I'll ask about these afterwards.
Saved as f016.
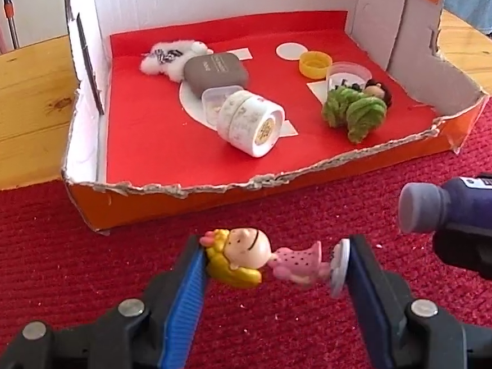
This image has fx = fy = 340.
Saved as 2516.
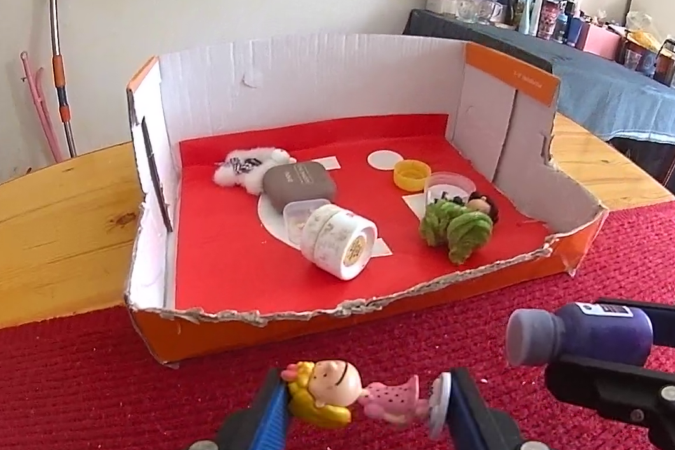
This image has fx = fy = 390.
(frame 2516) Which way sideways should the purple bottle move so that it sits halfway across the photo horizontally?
Left.
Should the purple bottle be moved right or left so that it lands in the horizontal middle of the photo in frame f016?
Left.
